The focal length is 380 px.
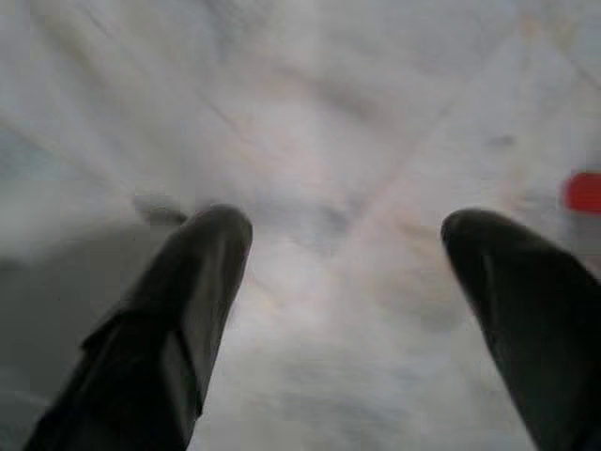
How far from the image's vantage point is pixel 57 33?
56.8 cm

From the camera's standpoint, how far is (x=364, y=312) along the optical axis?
26.92 inches

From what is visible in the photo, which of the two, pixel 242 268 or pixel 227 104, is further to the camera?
pixel 227 104

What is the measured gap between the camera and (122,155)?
60.2 cm

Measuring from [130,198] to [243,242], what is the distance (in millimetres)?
577

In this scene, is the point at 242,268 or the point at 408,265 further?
the point at 408,265

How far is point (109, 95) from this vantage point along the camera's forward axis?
587mm

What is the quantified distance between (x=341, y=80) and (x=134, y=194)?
1.251 ft

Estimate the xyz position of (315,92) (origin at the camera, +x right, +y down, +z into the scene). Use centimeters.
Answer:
(2.5, -21.0, 61.5)

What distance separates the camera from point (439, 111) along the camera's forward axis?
2.106 feet

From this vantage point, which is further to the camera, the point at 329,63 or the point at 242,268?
the point at 329,63

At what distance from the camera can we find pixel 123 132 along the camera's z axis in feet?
1.957

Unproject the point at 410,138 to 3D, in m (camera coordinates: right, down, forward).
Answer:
(0.188, -0.142, 0.642)

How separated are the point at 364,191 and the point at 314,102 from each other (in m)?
0.168

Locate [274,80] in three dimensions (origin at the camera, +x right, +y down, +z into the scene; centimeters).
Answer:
(-3.9, -22.7, 60.6)

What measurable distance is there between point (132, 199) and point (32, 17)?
299 millimetres

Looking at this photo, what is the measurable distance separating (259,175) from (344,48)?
0.806ft

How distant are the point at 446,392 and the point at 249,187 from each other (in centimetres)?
58.7

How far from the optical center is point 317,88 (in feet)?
2.017

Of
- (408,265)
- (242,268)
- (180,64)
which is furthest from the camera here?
(408,265)

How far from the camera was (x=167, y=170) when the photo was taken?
2.005 feet

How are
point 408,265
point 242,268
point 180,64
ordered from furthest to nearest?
point 408,265, point 180,64, point 242,268

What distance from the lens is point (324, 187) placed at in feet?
2.097
